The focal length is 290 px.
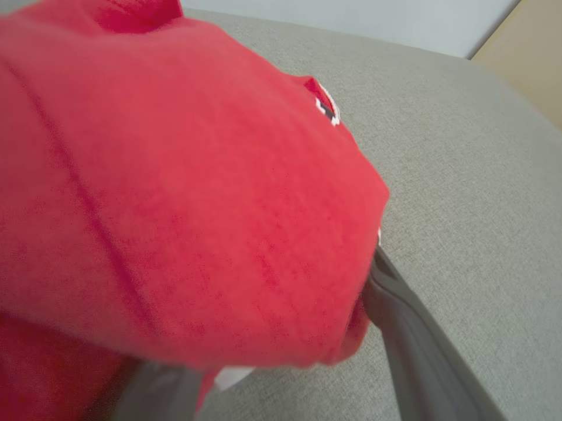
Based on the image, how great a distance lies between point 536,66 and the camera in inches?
24.69

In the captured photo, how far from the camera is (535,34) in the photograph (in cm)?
61.2

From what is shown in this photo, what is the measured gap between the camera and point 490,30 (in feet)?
2.17

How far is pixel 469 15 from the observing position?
0.59 m

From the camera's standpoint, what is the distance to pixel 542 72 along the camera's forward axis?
0.62 metres

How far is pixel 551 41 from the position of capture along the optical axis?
59.4 centimetres

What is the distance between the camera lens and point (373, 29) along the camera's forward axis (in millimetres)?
528

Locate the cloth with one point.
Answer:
[138,193]
